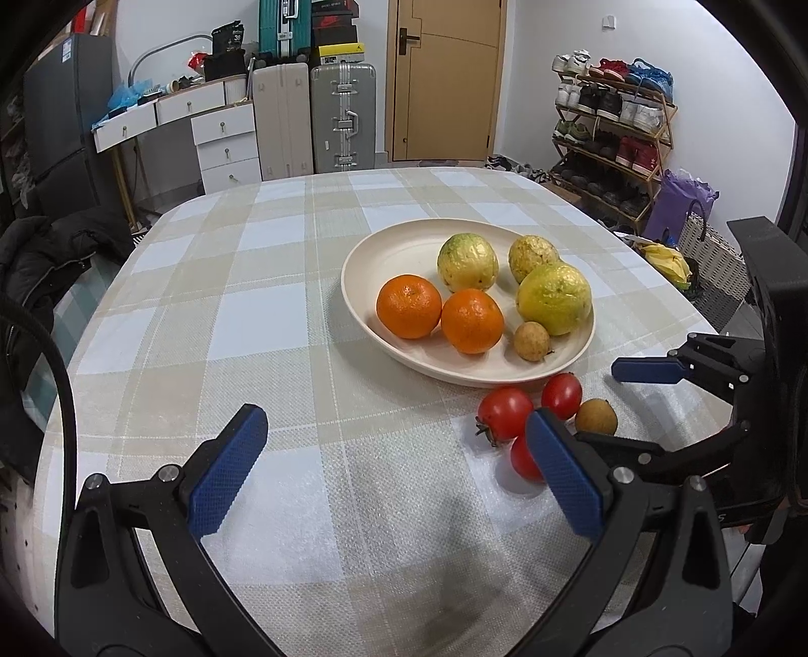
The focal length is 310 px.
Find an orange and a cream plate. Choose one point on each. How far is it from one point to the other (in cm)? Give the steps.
Orange: at (408, 302), depth ~ 22.0 cm
Cream plate: at (408, 247), depth ~ 33.1 cm
Offset across the image ~ 6.5 cm
Depth offset = 33.1 - 22.0 = 11.1 cm
Total distance = sqrt(offset across the image**2 + depth offset**2) = sqrt(6.5**2 + 11.1**2) = 12.9 cm
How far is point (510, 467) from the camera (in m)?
0.17
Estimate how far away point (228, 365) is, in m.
0.22
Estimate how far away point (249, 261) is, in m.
0.32
